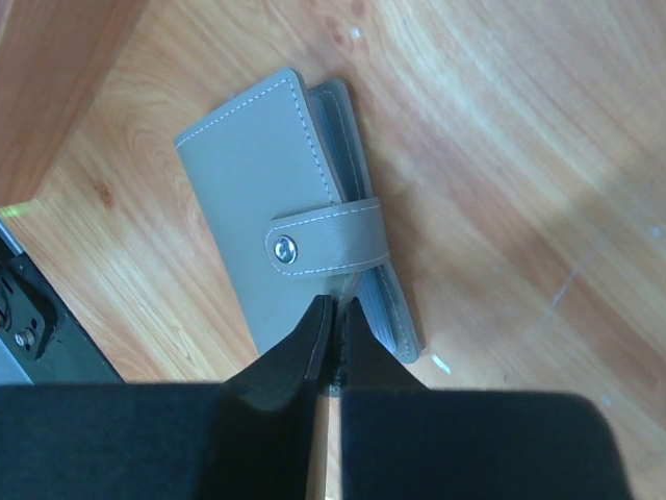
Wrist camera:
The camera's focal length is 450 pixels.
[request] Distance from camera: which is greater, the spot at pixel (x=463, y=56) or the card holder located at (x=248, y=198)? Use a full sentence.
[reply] Between the spot at pixel (x=463, y=56) and the card holder located at (x=248, y=198), the object deeper in the scene is the card holder located at (x=248, y=198).
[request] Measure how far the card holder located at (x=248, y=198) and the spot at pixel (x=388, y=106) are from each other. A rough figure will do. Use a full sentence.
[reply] The actual distance between the card holder located at (x=248, y=198) and the spot at pixel (x=388, y=106) is close to 6 centimetres.
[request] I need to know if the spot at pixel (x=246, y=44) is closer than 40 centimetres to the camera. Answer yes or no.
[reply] Yes
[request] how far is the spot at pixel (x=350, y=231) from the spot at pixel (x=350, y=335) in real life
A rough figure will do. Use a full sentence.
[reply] The estimated distance from the spot at pixel (x=350, y=231) to the spot at pixel (x=350, y=335) is 4 centimetres.
